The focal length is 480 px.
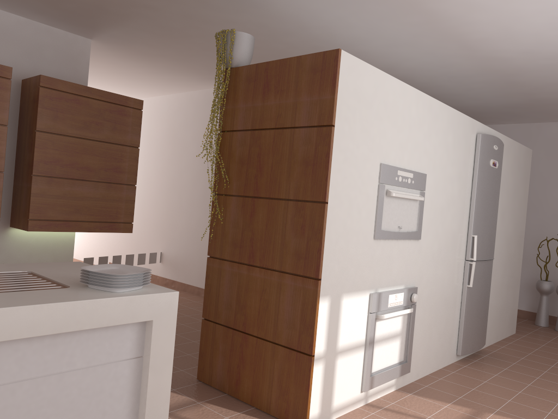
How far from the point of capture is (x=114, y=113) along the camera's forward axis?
4.16m

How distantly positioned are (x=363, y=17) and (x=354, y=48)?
25.7 inches

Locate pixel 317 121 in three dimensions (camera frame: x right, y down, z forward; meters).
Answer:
(0.21, -0.47, 2.56)

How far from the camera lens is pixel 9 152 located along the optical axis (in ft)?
12.8

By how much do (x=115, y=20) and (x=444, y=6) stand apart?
2.46m

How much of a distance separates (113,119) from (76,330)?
2919mm

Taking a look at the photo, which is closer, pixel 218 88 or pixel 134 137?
pixel 218 88

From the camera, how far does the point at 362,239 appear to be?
2795mm

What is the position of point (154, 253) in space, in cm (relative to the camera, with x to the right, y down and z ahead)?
(-160, 56, 621)

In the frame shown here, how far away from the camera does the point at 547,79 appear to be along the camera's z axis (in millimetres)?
4350

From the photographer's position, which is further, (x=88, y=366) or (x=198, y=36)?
(x=198, y=36)

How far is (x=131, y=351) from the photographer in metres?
1.79

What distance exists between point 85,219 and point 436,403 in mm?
3013

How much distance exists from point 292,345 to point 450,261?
5.77ft

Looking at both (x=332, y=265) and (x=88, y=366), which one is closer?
(x=88, y=366)

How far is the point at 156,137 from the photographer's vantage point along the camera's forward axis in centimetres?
655

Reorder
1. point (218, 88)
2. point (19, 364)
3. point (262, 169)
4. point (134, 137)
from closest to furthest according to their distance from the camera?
point (19, 364)
point (262, 169)
point (218, 88)
point (134, 137)

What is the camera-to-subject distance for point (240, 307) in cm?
288

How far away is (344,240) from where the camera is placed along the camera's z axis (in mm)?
2654

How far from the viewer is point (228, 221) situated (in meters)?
2.99

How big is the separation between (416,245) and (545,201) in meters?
3.67

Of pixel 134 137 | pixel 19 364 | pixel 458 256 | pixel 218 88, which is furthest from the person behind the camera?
pixel 134 137

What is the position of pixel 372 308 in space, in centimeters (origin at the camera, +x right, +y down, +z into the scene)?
(56, 59, 289)
